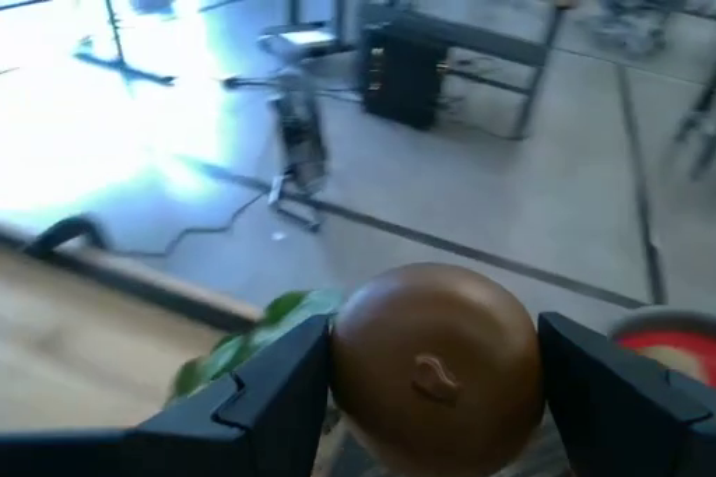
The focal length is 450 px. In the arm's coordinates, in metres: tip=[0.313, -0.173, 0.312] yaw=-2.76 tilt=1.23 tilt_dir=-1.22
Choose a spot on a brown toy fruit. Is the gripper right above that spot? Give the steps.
Brown toy fruit: pixel (437, 362)
Going straight down, the gripper lands at: (441, 327)
Offset right in the image ≈ -0.005 m
Offset up in the image ≈ -0.023 m
Image right, in the arm's axes = (cos(yaw), sin(yaw)) = (cos(-2.76), sin(-2.76)) = (-0.928, -0.372)
Image up, in the arm's axes = (-sin(yaw), cos(yaw)) = (0.372, -0.928)
Move = offset right · image right + offset up · image up = -0.005 · (-0.928, -0.372) + (-0.023) · (0.372, -0.928) = (-0.004, 0.023) m
New position = tip + move = (0.313, -0.173) + (-0.004, 0.023) = (0.309, -0.150) m
Distance to move = √((-0.004)² + 0.023²) = 0.023 m
Lined up (within 0.02 m)? 0.023 ≥ 0.02, so no
